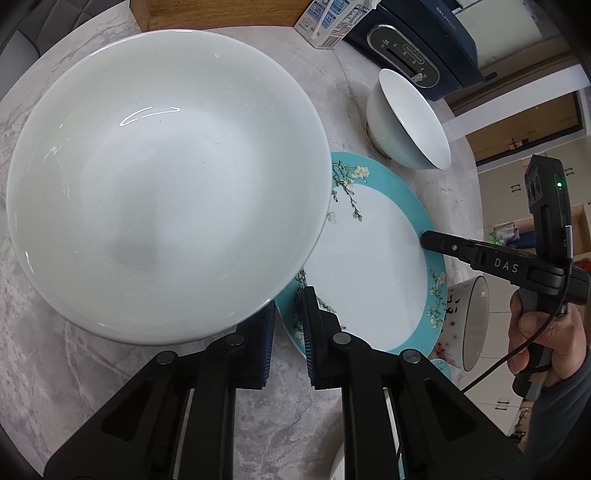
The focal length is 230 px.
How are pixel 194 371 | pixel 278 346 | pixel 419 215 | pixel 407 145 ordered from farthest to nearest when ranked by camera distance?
pixel 419 215
pixel 407 145
pixel 278 346
pixel 194 371

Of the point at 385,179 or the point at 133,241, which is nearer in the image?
the point at 133,241

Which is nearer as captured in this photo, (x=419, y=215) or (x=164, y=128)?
(x=164, y=128)

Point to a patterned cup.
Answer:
(469, 325)

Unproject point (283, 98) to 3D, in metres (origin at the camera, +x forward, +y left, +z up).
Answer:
(0.122, 0.003, 0.086)

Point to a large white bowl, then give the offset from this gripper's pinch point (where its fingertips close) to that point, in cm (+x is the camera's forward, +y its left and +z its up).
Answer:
(166, 184), offset (-0.6, 7.6, 6.7)

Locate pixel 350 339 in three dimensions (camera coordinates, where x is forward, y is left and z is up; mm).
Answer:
(75, -22, -38)

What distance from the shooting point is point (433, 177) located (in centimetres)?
32.1

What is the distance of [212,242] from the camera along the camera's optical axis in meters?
0.128

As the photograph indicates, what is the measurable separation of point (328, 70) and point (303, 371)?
1.088ft

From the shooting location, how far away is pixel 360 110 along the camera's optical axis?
9.71 inches

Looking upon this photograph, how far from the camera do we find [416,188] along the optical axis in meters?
0.276

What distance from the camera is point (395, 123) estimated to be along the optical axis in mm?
174

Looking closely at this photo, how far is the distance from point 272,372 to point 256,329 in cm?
8.5

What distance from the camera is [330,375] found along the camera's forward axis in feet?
0.213

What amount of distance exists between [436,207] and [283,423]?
34.8cm

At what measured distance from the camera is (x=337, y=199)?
7.21 inches

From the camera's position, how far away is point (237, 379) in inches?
2.58
